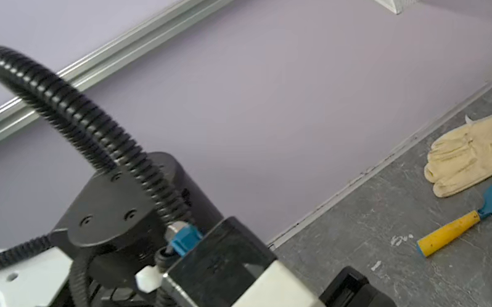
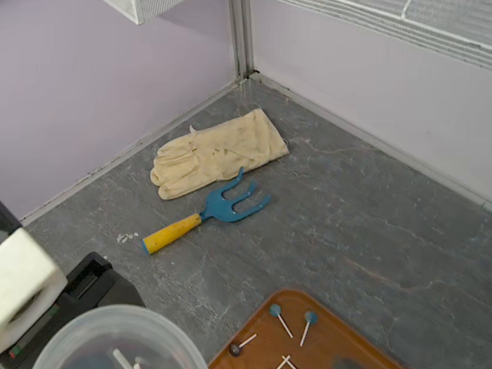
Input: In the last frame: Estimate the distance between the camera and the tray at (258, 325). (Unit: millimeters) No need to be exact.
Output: That's 554 mm.
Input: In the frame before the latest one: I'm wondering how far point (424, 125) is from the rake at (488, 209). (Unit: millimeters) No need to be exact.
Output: Looks like 261 mm.
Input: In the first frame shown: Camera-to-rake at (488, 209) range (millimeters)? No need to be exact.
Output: About 545 mm from the camera.
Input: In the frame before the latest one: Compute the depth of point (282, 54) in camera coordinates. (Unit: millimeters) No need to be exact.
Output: About 677 mm.
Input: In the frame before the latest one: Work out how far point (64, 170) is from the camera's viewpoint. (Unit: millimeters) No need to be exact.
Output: It's about 707 mm away.
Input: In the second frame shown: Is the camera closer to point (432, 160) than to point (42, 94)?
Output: No.
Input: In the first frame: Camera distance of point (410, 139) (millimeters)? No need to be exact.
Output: Roughly 770 mm.
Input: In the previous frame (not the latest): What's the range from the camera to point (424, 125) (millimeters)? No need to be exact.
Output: Looks like 770 mm.
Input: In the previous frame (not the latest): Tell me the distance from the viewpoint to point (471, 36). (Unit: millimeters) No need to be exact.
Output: Maybe 712 mm.
